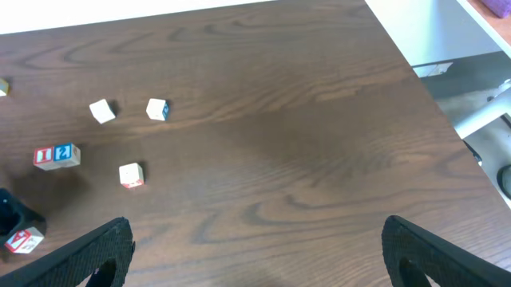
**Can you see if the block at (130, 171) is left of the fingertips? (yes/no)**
Yes.

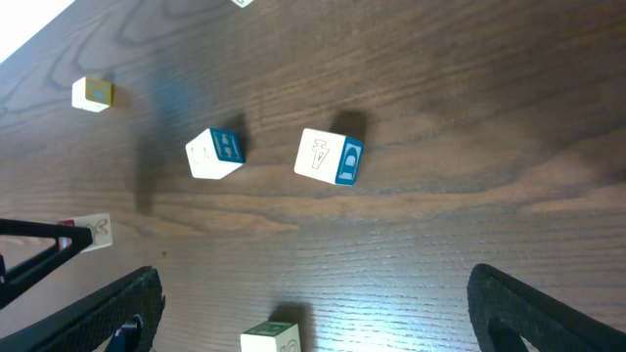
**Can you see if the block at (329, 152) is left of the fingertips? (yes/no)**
No.

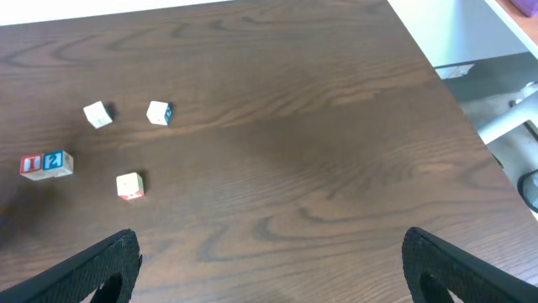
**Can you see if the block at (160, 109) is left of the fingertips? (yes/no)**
Yes.

